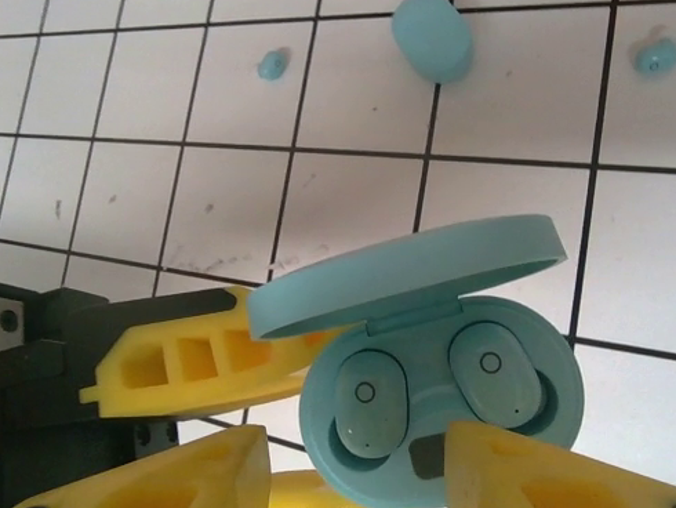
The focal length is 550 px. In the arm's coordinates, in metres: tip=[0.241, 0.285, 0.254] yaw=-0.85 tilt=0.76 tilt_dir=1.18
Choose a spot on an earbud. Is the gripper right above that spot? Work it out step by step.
Earbud: at (370, 383)
Going straight down, the gripper lands at: (387, 438)
Offset right in the image ~ -0.004 m
Offset up in the image ~ 0.011 m
Image right, in the arm's axes = (cos(yaw), sin(yaw)) = (cos(-0.85), sin(-0.85)) = (0.660, -0.751)
Image up, in the arm's axes = (-sin(yaw), cos(yaw)) = (0.751, 0.660)
Move = offset right * image right + offset up * image up = -0.004 * (0.660, -0.751) + 0.011 * (0.751, 0.660) = (0.006, 0.010) m
Goal = tip + move = (0.241, 0.285) + (0.006, 0.010) = (0.247, 0.295) m
Length of the move = sqrt(0.006**2 + 0.010**2) = 0.012 m
Lined up (within 0.02 m)? 0.012 < 0.02, so yes
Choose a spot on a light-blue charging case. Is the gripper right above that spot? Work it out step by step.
Light-blue charging case: at (425, 358)
Going straight down, the gripper lands at: (387, 438)
Offset right in the image ~ 0.006 m
Offset up in the image ~ 0.016 m
Image right, in the arm's axes = (cos(yaw), sin(yaw)) = (cos(-0.85), sin(-0.85)) = (0.660, -0.751)
Image up, in the arm's axes = (-sin(yaw), cos(yaw)) = (0.751, 0.660)
Move = offset right * image right + offset up * image up = 0.006 * (0.660, -0.751) + 0.016 * (0.751, 0.660) = (0.016, 0.006) m
Goal = tip + move = (0.241, 0.285) + (0.016, 0.006) = (0.257, 0.291) m
Length of the move = sqrt(0.016**2 + 0.006**2) = 0.017 m
Lined up (within 0.02 m)? 0.017 < 0.02, so yes
